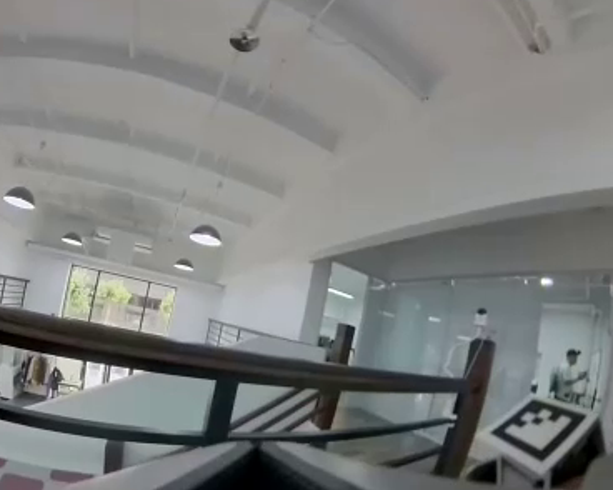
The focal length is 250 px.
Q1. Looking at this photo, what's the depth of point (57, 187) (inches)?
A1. 146.3 in

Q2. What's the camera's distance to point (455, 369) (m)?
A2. 3.177 m

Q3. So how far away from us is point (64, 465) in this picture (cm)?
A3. 72.8 cm

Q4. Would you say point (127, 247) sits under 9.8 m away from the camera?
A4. Yes

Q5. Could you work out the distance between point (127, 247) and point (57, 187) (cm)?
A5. 198.5 cm

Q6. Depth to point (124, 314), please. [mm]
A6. 4221 mm

